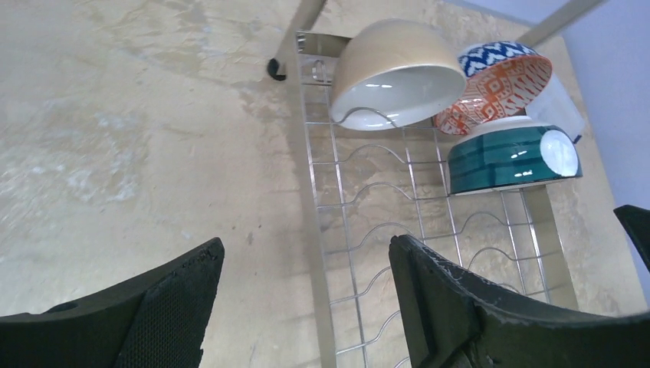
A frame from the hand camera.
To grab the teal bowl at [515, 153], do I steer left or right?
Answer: right
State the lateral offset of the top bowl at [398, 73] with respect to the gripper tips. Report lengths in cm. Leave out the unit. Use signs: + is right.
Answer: 5.8
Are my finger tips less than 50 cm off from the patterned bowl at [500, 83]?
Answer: yes
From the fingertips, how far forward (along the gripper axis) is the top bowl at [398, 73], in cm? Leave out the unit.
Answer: 14.5
